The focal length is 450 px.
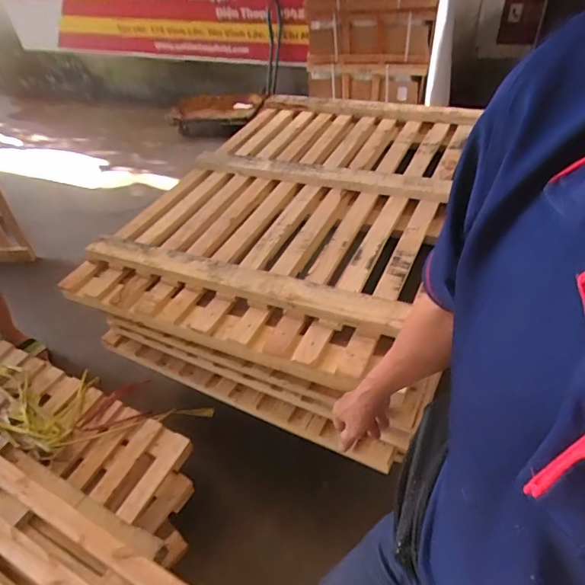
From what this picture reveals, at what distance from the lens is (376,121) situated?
1857 mm

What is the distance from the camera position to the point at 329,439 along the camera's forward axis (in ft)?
3.721

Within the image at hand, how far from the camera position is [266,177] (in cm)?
155.7

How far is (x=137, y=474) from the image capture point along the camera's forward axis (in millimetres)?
1248

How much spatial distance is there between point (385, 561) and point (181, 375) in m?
0.885

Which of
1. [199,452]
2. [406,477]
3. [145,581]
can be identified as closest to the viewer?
[406,477]

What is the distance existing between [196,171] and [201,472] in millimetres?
993

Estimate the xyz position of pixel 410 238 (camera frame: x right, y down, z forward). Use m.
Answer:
(0.317, -0.144, 1.212)

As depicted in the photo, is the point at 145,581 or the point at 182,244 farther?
the point at 182,244

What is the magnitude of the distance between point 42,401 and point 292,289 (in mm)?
923

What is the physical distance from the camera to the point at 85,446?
1.282m

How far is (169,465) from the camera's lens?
4.048 ft

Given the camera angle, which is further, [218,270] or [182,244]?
[182,244]

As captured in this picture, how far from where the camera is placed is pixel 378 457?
107.8 cm

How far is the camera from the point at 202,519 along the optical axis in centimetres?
133.7

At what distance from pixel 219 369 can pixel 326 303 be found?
43.1 centimetres

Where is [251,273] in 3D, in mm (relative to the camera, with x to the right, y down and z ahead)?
(-100, -48, 1107)

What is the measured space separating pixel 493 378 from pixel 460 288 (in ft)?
0.187

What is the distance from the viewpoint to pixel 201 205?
1.457 metres

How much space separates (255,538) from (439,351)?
1.064 m

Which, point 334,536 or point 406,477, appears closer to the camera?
point 406,477

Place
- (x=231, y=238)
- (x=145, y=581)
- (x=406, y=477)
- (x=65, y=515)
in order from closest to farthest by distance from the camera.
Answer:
(x=406, y=477) < (x=145, y=581) < (x=65, y=515) < (x=231, y=238)

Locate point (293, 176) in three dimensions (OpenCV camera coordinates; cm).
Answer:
(0.4, -39.2, 152.6)
